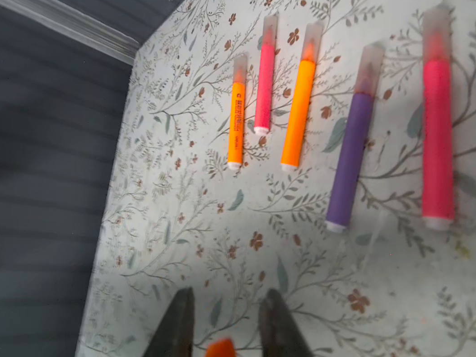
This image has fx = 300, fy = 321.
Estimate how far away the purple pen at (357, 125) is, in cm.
21.4
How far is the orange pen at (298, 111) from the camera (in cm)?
27.6
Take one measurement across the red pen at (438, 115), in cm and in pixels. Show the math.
Real size: about 14.5 cm
Edges: (438, 6), (438, 230)
Size in pixels = 230 - 6 = 224 px
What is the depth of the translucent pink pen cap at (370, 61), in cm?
22.7
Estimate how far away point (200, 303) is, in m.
0.33
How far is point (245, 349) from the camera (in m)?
0.26
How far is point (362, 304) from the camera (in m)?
0.20
